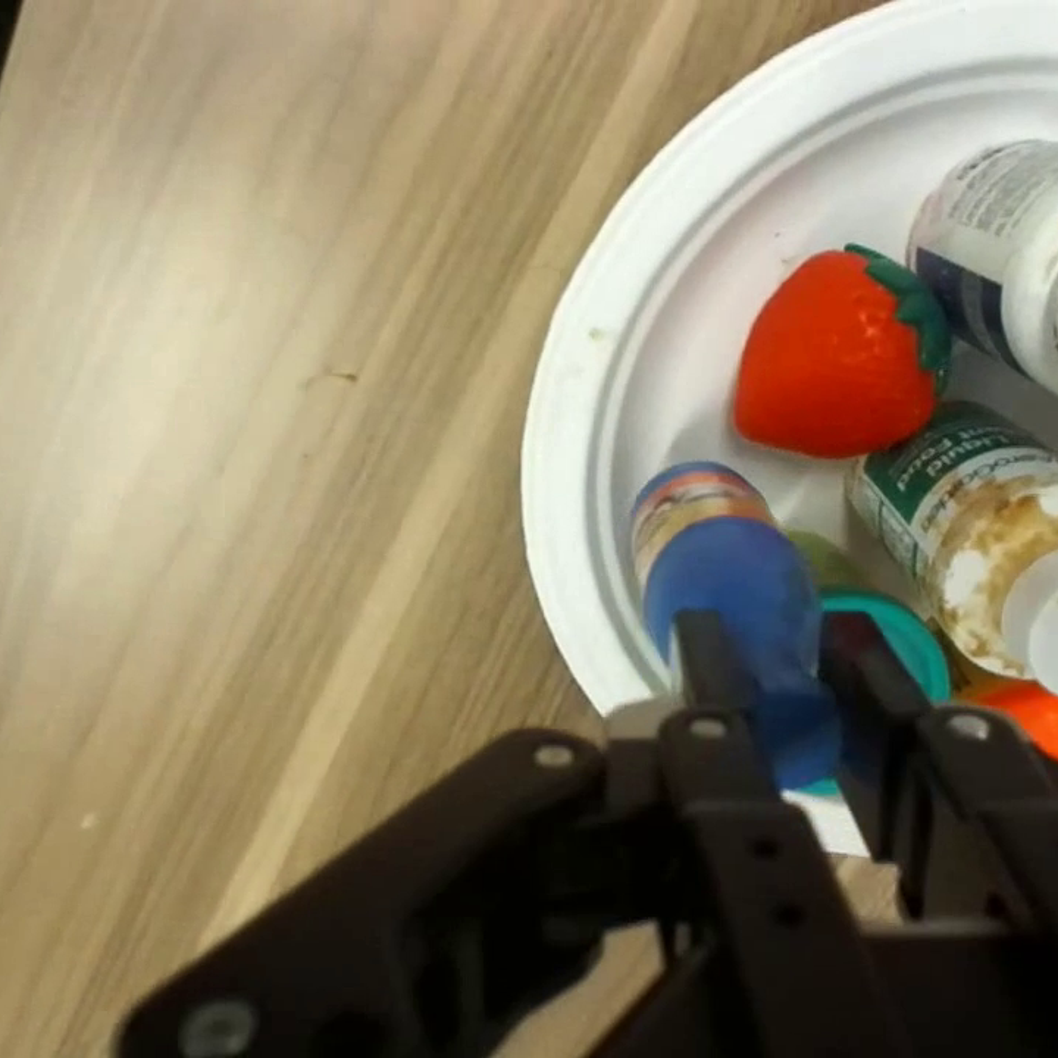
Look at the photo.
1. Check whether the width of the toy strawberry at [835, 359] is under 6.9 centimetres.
yes
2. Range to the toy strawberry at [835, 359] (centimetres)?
roughly 22.5 centimetres
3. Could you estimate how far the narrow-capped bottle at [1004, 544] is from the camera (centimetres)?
roughly 20.3 centimetres
